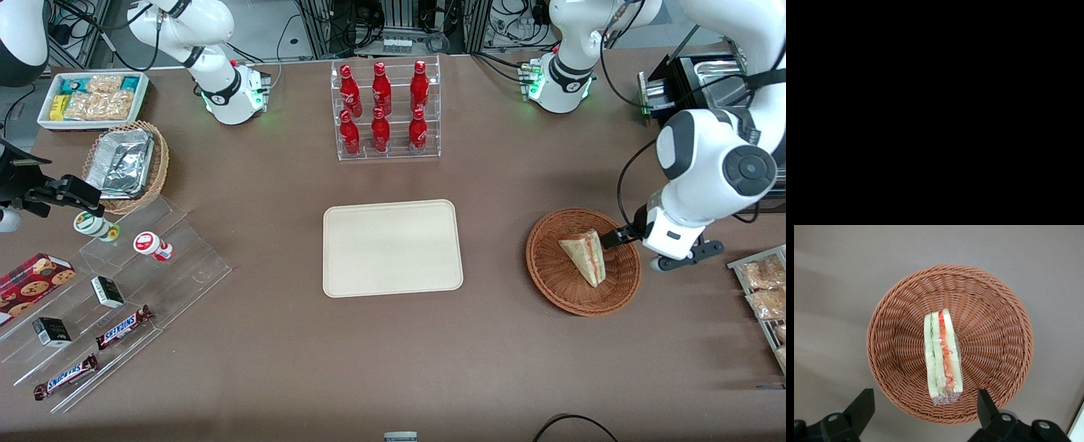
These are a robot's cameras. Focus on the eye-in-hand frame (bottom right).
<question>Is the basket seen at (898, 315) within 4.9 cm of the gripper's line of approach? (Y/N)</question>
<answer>N</answer>
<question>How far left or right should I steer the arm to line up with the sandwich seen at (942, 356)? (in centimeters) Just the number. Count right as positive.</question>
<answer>1.7</answer>
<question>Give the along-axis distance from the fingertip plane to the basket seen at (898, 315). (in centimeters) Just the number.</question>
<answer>18.8</answer>
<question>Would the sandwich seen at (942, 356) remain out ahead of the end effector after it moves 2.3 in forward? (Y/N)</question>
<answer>Y</answer>
